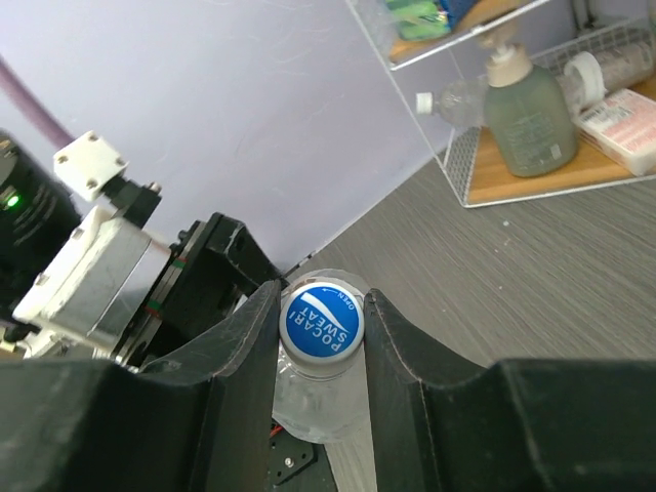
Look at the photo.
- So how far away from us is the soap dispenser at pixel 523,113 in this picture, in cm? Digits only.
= 45.3
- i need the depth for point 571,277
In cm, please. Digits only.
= 43.1
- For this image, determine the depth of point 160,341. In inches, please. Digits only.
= 7.7
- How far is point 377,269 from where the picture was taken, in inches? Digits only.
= 24.2
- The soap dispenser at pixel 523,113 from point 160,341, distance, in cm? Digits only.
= 44.4
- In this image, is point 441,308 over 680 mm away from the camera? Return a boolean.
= false
